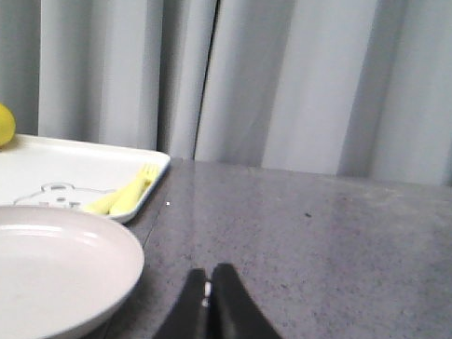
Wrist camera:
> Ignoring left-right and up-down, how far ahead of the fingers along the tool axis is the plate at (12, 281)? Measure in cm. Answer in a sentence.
The approach depth from the fingertips to the plate at (12, 281) is about 18.5cm.
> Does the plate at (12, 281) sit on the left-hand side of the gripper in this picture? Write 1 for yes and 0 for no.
1
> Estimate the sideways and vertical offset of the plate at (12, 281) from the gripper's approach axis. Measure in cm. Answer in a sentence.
In the gripper frame, pointing the fingers straight at the plate at (12, 281) calls for a shift of 14.2cm left and 11.5cm down.
